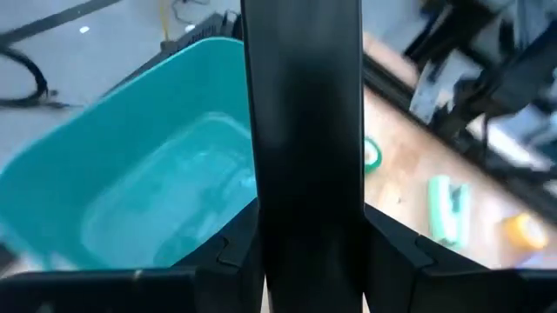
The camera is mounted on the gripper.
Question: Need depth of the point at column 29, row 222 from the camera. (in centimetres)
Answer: 20.7cm

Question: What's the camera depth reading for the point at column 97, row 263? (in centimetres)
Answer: 27.6cm

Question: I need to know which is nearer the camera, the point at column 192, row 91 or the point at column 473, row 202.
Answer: the point at column 192, row 91

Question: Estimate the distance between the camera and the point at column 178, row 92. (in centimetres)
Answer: 32.8cm

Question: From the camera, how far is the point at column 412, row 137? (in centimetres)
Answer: 52.0cm

